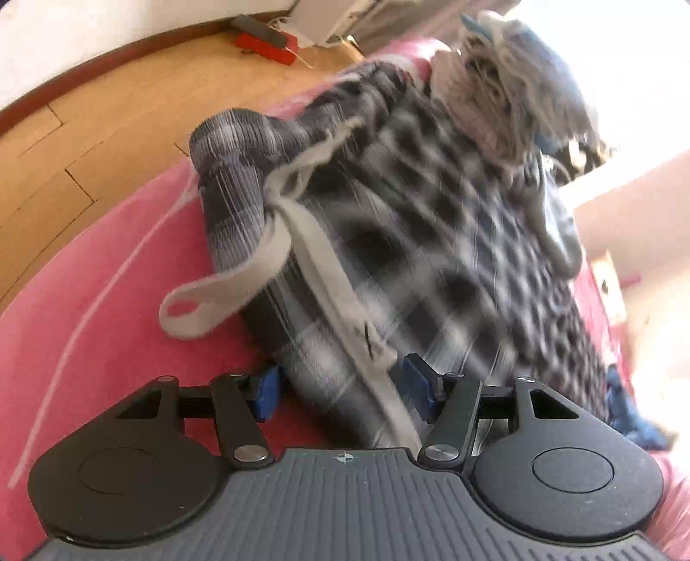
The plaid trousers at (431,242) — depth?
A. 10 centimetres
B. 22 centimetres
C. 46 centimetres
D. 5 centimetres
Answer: B
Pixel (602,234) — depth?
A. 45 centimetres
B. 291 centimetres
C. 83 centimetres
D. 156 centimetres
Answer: D
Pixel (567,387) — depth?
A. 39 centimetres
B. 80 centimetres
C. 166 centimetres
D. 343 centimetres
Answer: A
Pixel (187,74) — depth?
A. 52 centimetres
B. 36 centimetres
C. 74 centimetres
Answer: C
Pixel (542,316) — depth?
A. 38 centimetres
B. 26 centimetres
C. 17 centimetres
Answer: A
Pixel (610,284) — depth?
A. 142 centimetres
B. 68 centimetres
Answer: A
